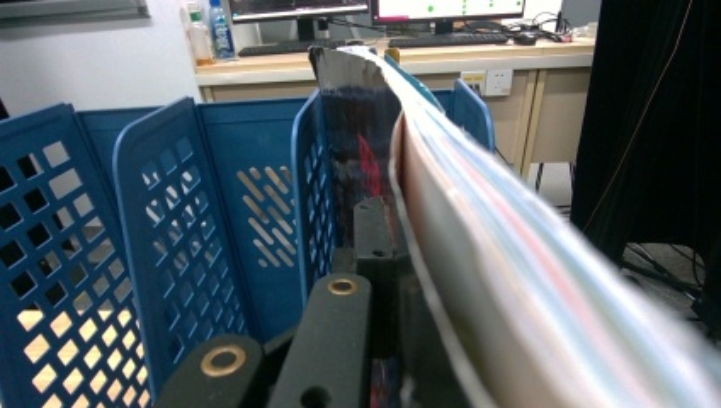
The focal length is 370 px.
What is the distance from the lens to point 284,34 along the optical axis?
182.3cm

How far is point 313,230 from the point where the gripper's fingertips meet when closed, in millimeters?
84

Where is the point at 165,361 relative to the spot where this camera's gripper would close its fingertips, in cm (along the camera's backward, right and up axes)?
(-8.3, -11.2, -7.7)

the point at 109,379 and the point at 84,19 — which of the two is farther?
the point at 84,19

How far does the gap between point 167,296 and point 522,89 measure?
4.318 feet

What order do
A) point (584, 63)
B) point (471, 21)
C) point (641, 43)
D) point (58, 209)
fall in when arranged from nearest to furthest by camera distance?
point (58, 209) < point (641, 43) < point (584, 63) < point (471, 21)

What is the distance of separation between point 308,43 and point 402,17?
402 millimetres

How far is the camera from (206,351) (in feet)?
0.190

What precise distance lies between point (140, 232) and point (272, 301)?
0.504 ft

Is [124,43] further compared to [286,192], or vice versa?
[124,43]

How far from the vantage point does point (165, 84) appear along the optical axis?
1.322m

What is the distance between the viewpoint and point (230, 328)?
273 millimetres

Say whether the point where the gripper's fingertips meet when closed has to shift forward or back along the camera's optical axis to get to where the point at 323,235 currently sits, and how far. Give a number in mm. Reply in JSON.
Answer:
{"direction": "forward", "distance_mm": 104}

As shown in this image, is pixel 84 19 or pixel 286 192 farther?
pixel 84 19

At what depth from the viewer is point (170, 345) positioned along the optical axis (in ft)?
0.681

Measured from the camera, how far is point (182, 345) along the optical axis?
0.215 m

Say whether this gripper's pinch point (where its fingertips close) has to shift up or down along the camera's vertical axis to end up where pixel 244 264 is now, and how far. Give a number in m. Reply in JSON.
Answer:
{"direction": "down", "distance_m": 0.042}

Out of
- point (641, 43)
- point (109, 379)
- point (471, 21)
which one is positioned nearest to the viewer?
point (109, 379)

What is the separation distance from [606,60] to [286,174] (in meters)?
1.083

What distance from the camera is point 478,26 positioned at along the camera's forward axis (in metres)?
1.529

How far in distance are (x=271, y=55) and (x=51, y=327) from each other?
4.552ft

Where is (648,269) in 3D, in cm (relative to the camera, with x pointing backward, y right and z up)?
(-124.9, 98.7, -22.4)

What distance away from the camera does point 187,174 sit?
0.241 m

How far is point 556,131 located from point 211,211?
1362mm

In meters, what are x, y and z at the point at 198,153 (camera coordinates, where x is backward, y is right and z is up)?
(-0.235, -0.103, 0.032)

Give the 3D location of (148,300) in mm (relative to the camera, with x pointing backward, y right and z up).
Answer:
(-183, -105, -48)

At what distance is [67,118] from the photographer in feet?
0.762
